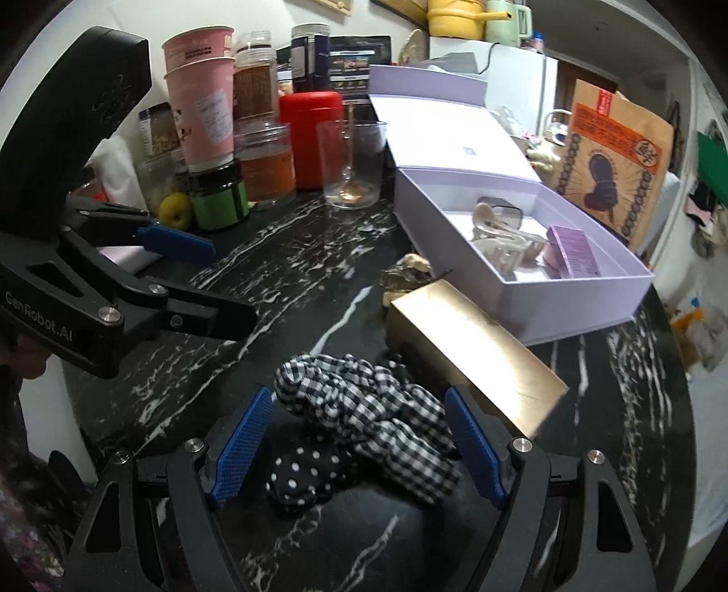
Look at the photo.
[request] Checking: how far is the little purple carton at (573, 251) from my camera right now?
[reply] 0.207 m
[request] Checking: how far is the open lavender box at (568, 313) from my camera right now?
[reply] 0.160 m
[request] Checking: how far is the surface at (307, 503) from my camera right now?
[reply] 0.098 m
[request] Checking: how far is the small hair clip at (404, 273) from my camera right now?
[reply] 0.185 m
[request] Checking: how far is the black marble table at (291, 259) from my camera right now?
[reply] 0.253 m
